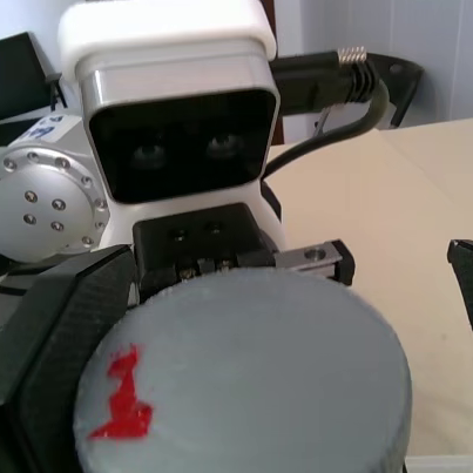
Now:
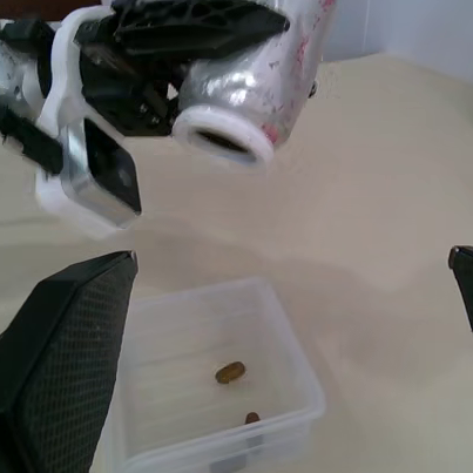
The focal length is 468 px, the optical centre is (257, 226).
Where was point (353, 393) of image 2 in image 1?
out of view
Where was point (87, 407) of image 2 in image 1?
on the gripper
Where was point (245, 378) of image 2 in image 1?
out of view
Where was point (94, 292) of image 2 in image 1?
on the gripper
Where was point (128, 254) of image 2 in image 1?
on the gripper
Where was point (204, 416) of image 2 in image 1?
out of view
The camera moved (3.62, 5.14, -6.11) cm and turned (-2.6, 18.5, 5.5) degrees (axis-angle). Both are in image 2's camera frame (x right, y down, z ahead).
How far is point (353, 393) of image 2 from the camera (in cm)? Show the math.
Same point in image 1: out of view, so can't triangulate
Estimated depth ~ 27.2 cm
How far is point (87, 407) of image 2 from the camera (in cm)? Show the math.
Same point in image 1: it moves with the camera, so can't triangulate
Estimated depth ~ 7.3 cm
